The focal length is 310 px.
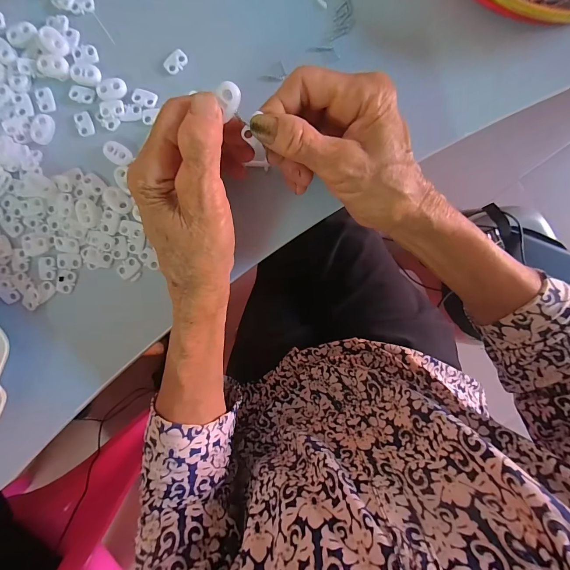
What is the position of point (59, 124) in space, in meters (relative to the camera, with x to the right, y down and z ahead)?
(-0.173, -0.124, 0.241)

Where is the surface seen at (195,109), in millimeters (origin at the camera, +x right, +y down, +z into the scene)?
(-48, -93, 167)

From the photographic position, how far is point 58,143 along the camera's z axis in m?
0.242

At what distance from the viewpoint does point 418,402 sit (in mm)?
265

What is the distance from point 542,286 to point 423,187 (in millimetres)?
116

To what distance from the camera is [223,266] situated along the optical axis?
190 mm

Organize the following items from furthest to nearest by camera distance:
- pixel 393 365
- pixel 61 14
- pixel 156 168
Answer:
pixel 393 365 > pixel 61 14 > pixel 156 168

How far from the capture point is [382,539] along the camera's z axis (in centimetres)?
17.4

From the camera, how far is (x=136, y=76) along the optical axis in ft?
0.789

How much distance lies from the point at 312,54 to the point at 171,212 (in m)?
0.172

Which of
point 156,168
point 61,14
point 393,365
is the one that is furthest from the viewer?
point 393,365

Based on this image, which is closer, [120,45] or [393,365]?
[120,45]

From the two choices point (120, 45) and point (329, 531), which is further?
point (120, 45)

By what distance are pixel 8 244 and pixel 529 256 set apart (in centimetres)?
79.8

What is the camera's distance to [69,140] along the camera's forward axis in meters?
0.243

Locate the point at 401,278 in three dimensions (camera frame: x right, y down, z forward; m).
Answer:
(0.149, -0.008, 0.401)

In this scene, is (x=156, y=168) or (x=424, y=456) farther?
(x=424, y=456)

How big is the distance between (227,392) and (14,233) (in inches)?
8.96

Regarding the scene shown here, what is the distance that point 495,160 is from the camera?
40.03 inches

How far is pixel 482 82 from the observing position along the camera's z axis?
0.802ft

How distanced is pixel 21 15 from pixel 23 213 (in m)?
0.147

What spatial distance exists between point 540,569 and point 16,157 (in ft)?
1.312

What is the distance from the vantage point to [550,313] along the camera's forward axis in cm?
22.2
